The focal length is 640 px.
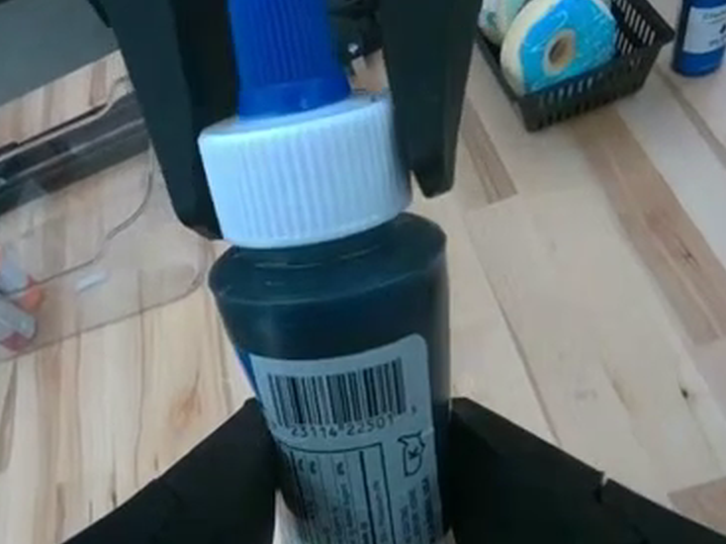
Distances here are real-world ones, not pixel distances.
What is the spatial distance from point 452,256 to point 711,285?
0.537ft

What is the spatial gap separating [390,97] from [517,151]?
1.475 ft

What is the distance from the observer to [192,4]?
9.2cm

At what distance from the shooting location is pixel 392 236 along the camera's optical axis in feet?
0.28

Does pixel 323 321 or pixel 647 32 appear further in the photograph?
pixel 647 32

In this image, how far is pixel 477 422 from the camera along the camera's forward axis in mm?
94

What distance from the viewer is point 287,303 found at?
78 mm

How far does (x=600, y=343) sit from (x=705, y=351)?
57mm

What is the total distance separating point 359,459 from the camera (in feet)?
0.28

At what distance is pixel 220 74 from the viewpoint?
95mm

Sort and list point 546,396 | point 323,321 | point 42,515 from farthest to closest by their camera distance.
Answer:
point 42,515, point 546,396, point 323,321

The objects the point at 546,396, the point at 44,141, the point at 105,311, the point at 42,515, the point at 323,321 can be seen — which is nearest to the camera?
the point at 323,321

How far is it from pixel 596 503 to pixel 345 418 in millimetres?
31

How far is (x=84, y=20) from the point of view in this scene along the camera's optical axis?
268.4 cm

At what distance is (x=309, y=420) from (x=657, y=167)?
0.45 metres

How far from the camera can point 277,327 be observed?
8.0 cm

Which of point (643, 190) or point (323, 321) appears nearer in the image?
point (323, 321)

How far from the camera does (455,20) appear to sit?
83 millimetres

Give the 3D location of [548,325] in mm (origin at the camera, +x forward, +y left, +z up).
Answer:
(426, -119, -35)

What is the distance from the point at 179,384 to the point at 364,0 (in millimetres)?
399

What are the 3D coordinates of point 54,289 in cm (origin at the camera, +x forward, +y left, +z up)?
(49.3, 24.7, -1.4)

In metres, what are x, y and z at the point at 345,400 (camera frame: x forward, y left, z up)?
(0.083, 0.002, -0.017)
